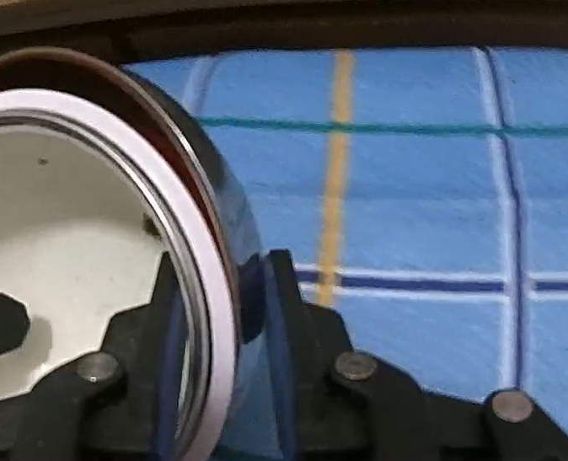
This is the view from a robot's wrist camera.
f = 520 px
Check the photo: how much farther is pixel 540,145 than pixel 210,331? Roughly 116 millimetres farther from the camera.
Say how far pixel 4,190 is from pixel 178,93. Looks like 158 millimetres.
Of pixel 4,190 and pixel 547,184, which one is farther from the camera? Pixel 547,184 sits farther back.
Camera distance of pixel 178,93? It's about 276 millimetres away.
what is distance of pixel 123,377 to the camera It's 78 millimetres away.
